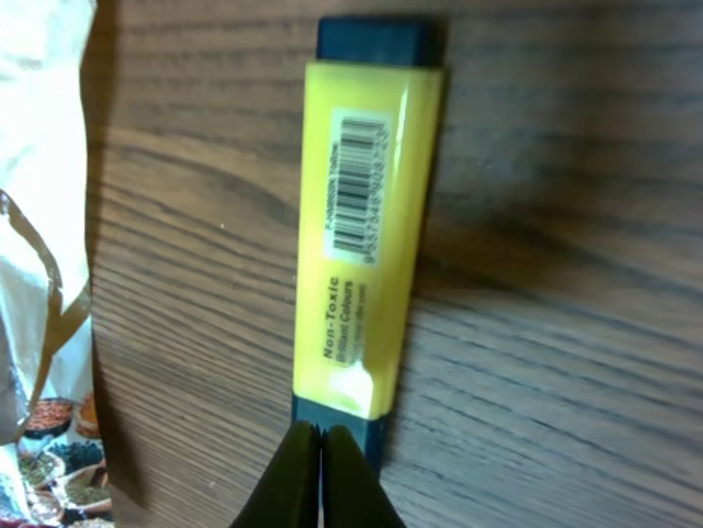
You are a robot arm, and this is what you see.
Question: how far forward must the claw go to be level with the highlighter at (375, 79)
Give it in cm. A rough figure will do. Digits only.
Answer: 2

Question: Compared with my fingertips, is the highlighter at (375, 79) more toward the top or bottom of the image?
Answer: top

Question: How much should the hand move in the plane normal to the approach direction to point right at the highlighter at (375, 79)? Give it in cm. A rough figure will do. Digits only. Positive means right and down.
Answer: [1, -7]

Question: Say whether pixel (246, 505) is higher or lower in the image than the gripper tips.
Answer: lower

